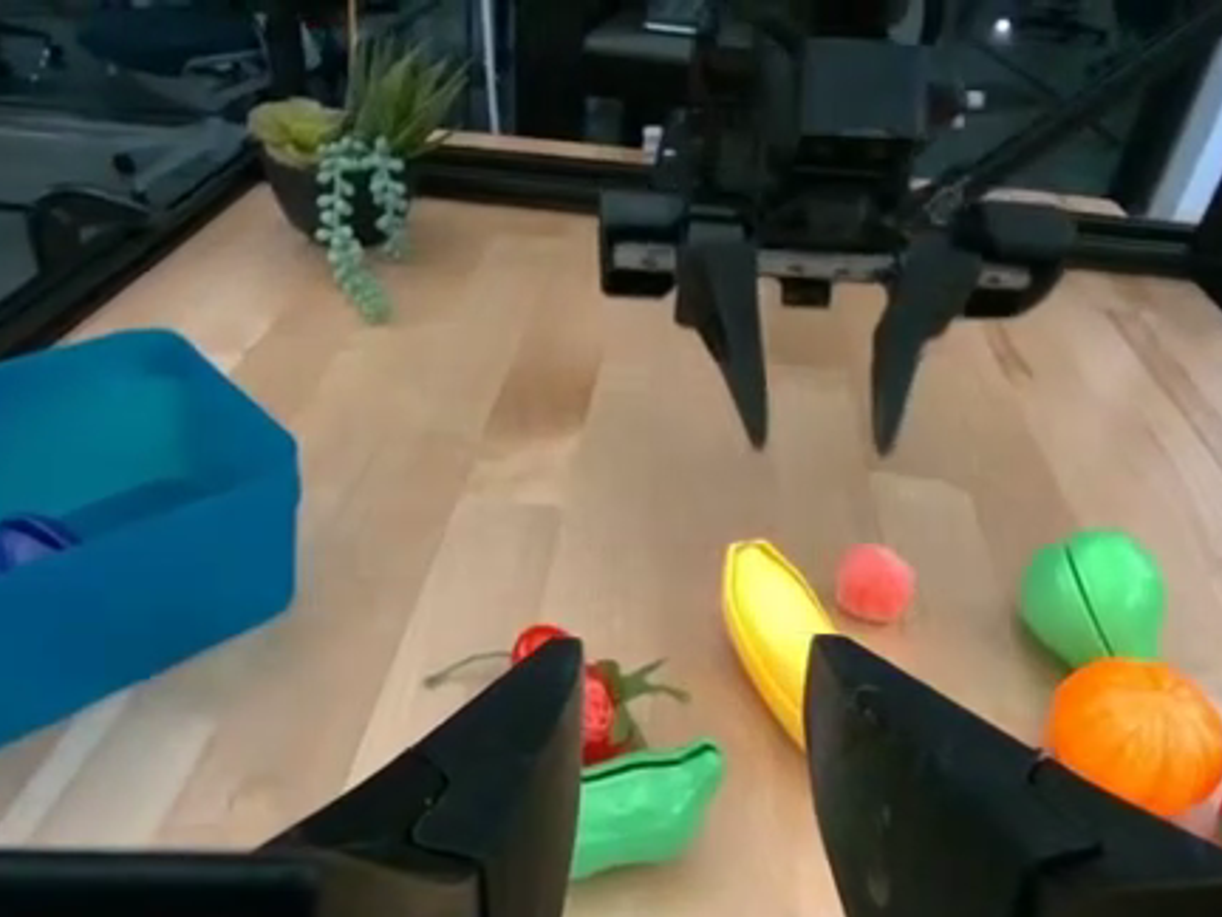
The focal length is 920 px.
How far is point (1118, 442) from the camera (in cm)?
48.0
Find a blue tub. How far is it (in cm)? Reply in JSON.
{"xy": [97, 434], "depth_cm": 37.2}
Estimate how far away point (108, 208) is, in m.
0.561
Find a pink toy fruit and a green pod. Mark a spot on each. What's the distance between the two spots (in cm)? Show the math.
Pink toy fruit: pixel (875, 578), depth ≈ 34.7 cm
Green pod: pixel (649, 791), depth ≈ 25.2 cm
Difference across the image ≈ 10.4 cm
Depth difference = 34.7 - 25.2 = 9.5 cm
Total distance = √(difference across the image² + depth difference²) = √(10.4² + 9.5²) = 14.1 cm
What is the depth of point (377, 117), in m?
0.562
